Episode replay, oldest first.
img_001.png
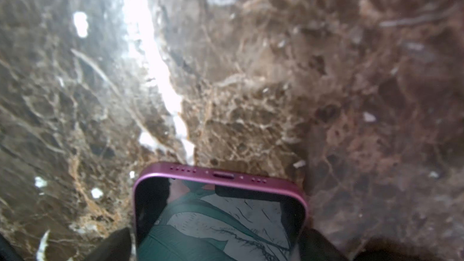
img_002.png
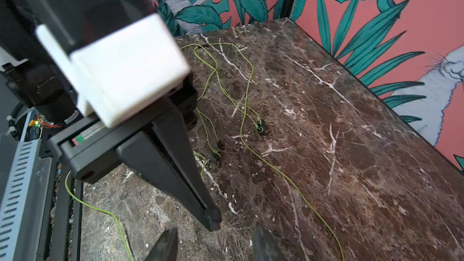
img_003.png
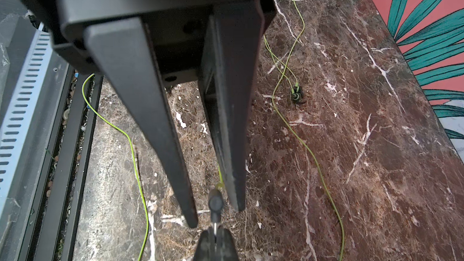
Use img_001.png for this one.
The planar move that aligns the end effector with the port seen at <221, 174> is 3 mm to the right and 36 mm up.
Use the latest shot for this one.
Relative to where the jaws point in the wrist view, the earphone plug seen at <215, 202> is 20 mm up.
